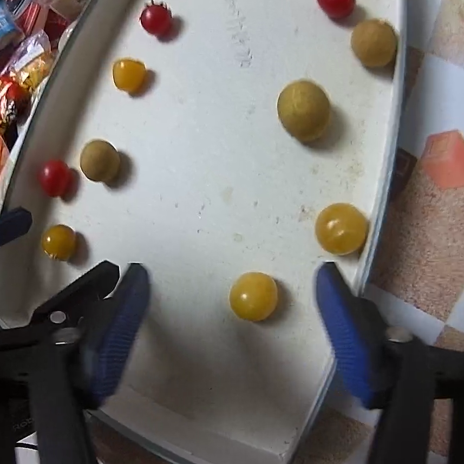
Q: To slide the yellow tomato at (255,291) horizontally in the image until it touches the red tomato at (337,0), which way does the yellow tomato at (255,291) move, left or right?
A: right
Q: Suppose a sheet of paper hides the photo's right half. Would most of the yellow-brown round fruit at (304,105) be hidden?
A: yes
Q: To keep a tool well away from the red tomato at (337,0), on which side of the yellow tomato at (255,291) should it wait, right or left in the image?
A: left
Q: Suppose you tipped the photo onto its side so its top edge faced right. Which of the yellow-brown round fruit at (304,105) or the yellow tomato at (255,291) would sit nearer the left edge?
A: the yellow tomato
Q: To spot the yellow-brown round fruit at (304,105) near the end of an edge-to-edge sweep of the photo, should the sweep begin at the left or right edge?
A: left
